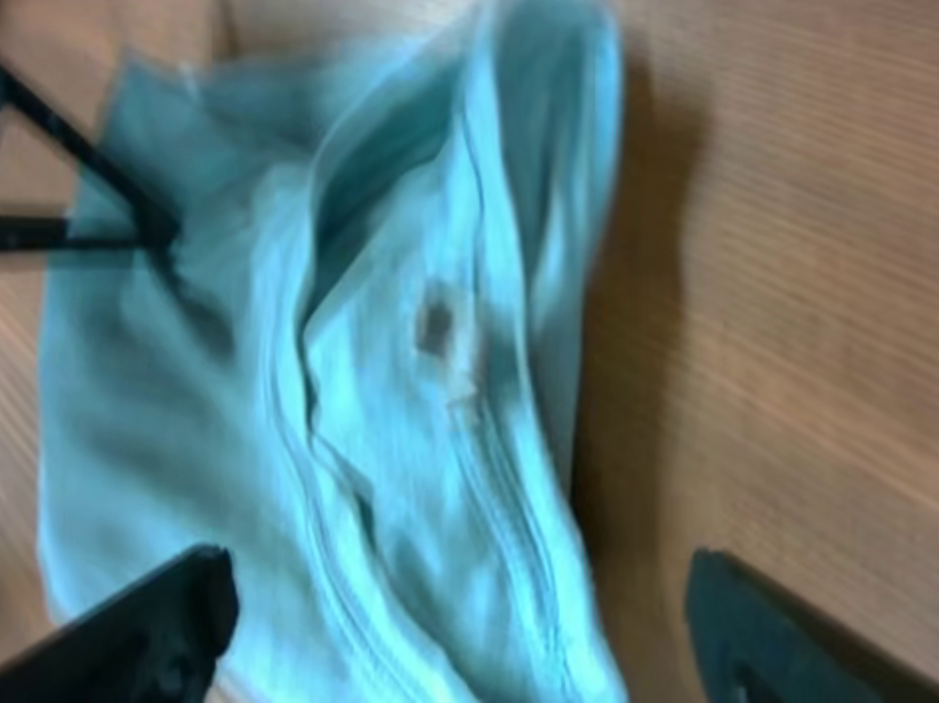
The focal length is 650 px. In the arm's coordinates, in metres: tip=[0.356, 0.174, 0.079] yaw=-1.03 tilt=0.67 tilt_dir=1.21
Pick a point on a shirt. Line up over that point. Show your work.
Shirt: at (348, 384)
Where the gripper would land: (608, 495)
Error right in the picture ~ -0.063 m
Error up in the picture ~ 0.030 m
Picture right, in the arm's axes = (cos(yaw), sin(yaw)) = (cos(-1.03), sin(-1.03)) = (0.515, -0.857)
Picture up, in the arm's axes = (-sin(yaw), cos(yaw)) = (0.857, 0.515)
Move = error right * picture right + error up * picture up = -0.063 * (0.515, -0.857) + 0.030 * (0.857, 0.515) = (-0.007, 0.069) m
New position = tip + move = (0.356, 0.174) + (-0.007, 0.069) = (0.349, 0.243) m
Length of the move = sqrt((-0.007)**2 + 0.069**2) = 0.069 m
Lined up to begin with (within 0.02 m)? 0.069 >= 0.02, so no
